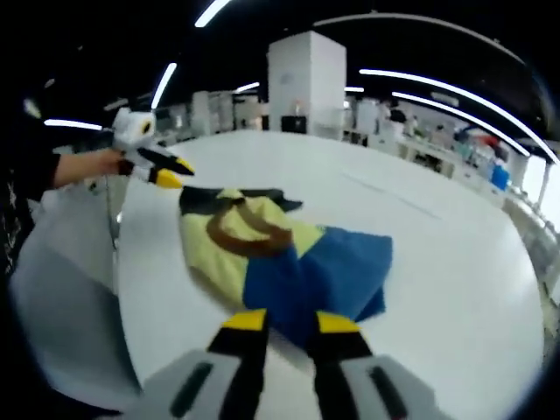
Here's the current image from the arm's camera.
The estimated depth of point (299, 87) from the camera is 8 feet.
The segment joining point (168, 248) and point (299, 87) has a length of 10 feet.
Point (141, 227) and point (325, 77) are 11 feet apart.
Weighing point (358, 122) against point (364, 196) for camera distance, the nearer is point (364, 196).
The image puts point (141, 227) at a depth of 1 foot.
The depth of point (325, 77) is 8 feet.
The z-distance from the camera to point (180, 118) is 14 feet.
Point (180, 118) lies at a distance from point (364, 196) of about 19 feet.
